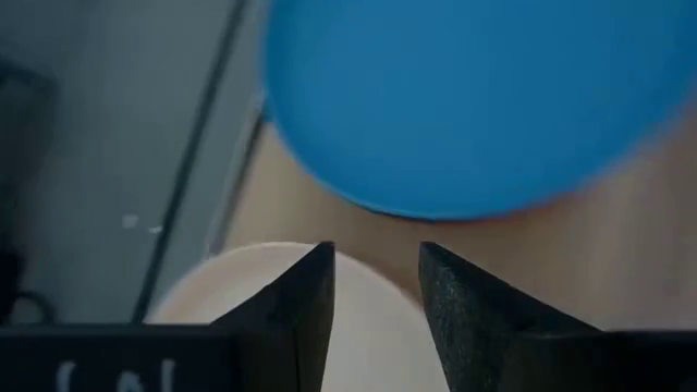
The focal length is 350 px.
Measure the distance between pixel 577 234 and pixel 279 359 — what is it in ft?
0.677

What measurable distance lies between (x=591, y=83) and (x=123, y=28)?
6.666 ft

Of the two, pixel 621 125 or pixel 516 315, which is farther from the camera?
pixel 621 125

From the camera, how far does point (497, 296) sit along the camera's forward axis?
0.229ft

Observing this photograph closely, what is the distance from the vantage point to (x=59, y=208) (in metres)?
1.584

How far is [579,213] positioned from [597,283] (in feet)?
0.129

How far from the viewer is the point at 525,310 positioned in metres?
0.064

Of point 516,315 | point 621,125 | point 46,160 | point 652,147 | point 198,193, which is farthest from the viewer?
point 46,160

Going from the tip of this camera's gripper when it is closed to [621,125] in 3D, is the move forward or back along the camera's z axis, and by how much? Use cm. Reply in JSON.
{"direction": "forward", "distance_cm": 2.4}

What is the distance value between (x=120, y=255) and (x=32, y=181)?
28.99 inches

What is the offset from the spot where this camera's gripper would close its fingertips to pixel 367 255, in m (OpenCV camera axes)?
(0.000, 0.017, 0.116)

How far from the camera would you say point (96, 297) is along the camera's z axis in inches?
55.85

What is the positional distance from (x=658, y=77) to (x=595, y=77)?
0.021 meters

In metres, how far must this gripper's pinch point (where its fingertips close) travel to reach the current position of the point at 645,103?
0.115

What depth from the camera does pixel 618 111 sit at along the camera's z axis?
0.137 m

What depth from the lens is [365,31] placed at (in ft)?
0.661

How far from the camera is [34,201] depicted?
1.653 meters

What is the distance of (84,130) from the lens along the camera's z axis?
1.612 m

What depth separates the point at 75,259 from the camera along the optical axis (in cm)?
149.5

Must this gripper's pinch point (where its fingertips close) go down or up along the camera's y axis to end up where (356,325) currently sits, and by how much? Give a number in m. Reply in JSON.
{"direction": "down", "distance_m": 0.051}

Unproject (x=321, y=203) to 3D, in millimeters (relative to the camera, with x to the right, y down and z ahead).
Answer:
(-20, 3, 243)

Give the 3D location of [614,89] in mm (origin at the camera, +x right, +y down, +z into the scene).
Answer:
(106, -44, 140)

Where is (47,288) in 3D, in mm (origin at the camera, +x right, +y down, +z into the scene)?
(-1327, 390, 1524)

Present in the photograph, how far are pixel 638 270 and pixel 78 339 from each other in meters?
0.239

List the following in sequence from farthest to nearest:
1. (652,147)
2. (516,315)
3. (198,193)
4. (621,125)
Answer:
(198,193)
(652,147)
(621,125)
(516,315)
